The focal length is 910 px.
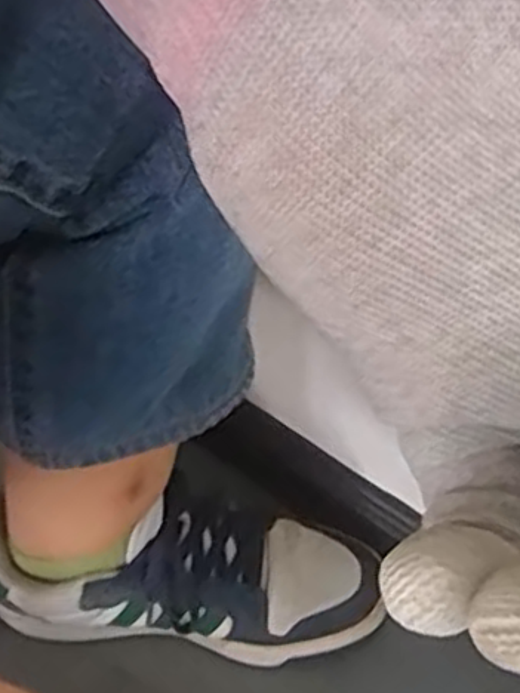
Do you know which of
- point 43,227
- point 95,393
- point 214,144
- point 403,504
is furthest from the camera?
point 403,504

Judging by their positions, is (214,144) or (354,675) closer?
(214,144)

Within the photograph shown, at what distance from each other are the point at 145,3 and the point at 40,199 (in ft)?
0.553

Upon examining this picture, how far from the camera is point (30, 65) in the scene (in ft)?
0.873

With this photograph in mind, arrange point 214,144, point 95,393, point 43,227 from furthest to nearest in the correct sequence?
point 95,393, point 43,227, point 214,144

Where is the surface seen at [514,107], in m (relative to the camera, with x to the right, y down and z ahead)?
(0.029, -0.027, 0.106)

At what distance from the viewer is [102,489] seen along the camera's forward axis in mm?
476

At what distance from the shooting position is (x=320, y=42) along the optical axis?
0.376ft

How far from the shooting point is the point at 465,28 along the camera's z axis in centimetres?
10.3

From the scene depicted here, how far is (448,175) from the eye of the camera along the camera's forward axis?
117mm

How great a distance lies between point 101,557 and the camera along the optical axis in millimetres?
507

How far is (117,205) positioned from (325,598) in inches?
12.58

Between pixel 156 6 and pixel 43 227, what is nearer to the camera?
pixel 156 6

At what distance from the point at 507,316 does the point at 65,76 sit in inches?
7.06

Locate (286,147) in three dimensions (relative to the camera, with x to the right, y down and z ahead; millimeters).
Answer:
(4, -25, 123)

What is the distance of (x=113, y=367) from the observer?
359mm

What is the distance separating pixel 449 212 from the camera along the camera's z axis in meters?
0.121

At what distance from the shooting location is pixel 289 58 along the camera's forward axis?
118mm

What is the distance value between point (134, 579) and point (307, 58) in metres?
0.425

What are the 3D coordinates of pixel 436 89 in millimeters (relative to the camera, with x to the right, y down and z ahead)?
(21, -29, 110)

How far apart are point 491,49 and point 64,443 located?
1.090 ft

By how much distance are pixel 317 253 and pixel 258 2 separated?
0.033 metres

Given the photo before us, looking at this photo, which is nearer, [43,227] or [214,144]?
[214,144]
